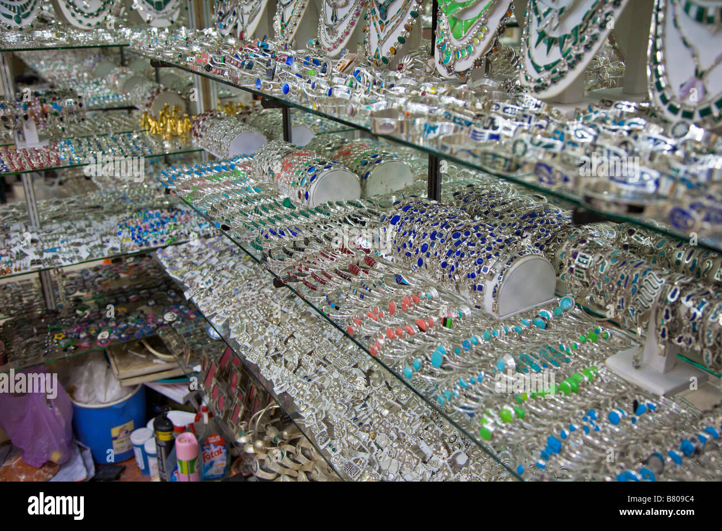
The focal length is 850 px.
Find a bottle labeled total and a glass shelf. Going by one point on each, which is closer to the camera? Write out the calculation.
Bottle labeled total: pixel (211, 449), depth ≈ 281.0 cm
Glass shelf: pixel (369, 354), depth ≈ 199.0 cm
Comparison: 199.0 < 281.0
Closer to the camera: glass shelf
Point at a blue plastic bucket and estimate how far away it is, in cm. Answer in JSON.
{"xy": [110, 425], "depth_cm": 300.1}
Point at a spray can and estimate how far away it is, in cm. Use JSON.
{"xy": [163, 441], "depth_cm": 280.9}
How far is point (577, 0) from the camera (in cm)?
171.9
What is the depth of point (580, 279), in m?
1.82
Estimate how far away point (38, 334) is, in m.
3.10
